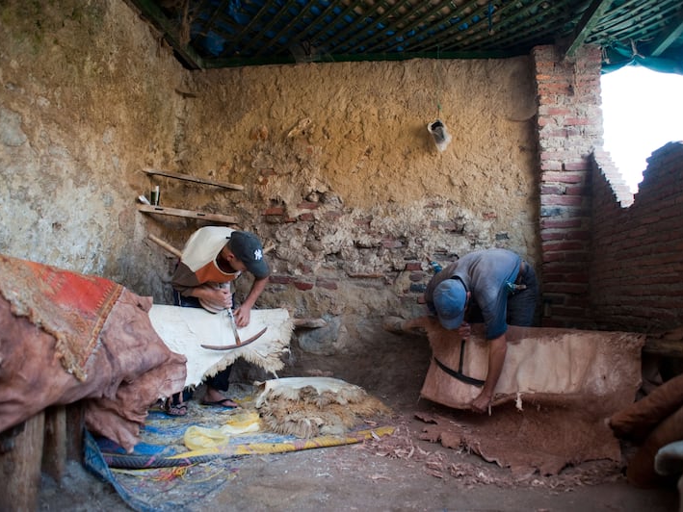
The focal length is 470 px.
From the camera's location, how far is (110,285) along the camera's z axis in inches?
86.3

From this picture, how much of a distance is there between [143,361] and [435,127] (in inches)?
108

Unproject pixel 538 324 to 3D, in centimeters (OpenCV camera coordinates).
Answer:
(148, 52, 353)

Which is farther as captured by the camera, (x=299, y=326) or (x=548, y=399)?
(x=299, y=326)

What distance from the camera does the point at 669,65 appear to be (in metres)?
3.58

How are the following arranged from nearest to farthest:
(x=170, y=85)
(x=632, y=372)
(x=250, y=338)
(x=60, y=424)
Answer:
(x=60, y=424)
(x=632, y=372)
(x=250, y=338)
(x=170, y=85)

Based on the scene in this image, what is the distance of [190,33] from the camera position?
3925mm

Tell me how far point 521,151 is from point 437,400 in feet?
6.70

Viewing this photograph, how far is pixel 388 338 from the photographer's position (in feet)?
12.3

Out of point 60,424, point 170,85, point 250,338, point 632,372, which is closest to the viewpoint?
point 60,424

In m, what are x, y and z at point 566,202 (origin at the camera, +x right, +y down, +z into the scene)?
(1.69, -0.40, 3.53)

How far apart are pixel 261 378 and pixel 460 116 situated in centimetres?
266

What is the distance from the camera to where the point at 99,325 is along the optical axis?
1.91m

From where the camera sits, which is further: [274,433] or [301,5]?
[301,5]

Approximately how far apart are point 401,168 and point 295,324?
1.53 m

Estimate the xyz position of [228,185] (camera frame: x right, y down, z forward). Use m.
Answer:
(-0.97, -0.61, 4.11)

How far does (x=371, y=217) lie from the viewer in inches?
154

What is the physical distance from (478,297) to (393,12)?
216cm

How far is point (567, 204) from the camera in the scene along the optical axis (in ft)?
11.6

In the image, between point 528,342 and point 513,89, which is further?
point 513,89

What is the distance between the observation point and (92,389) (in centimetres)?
178

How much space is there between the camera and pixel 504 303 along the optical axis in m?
2.86

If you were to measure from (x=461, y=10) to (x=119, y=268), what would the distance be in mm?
3086
